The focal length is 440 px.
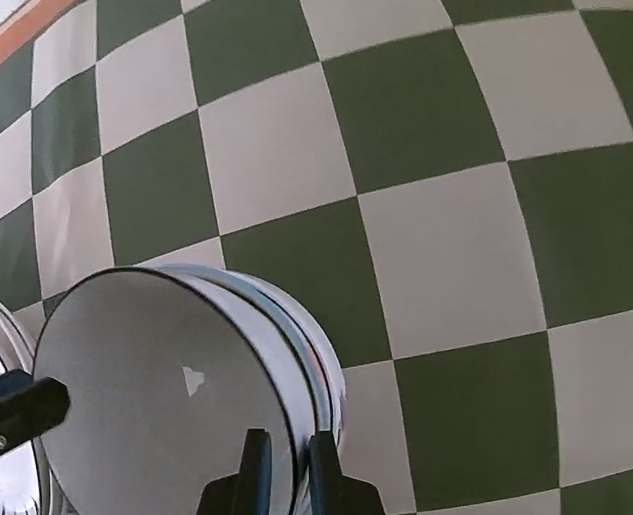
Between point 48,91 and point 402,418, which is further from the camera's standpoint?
point 48,91

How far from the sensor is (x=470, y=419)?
188mm

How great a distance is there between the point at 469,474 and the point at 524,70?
0.655ft

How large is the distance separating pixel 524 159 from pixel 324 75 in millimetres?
108

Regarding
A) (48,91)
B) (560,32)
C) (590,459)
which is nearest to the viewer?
(590,459)

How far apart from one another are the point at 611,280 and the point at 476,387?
8.3cm

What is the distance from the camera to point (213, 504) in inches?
3.16

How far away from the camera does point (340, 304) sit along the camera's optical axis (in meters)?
0.210

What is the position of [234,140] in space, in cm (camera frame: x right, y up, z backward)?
(-4.3, 6.4, -23.4)

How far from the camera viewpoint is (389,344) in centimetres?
20.3

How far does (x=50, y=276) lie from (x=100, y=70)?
5.86 inches

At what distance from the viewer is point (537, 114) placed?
0.628 ft

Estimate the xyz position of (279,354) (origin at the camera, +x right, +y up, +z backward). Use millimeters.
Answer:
(-10, -26, -120)

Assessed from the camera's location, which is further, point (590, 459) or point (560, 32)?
point (560, 32)

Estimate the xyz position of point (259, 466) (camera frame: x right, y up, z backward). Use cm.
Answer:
(-1.3, -4.7, -9.3)

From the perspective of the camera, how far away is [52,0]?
30.2 cm

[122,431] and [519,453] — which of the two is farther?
[519,453]

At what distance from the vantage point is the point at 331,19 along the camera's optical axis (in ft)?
0.736

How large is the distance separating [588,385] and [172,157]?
0.814 ft

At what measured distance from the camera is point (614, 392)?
0.558ft

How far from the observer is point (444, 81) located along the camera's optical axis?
0.205 metres

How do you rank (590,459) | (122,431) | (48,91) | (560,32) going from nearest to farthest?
(122,431) < (590,459) < (560,32) < (48,91)

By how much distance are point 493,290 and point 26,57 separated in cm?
39.7
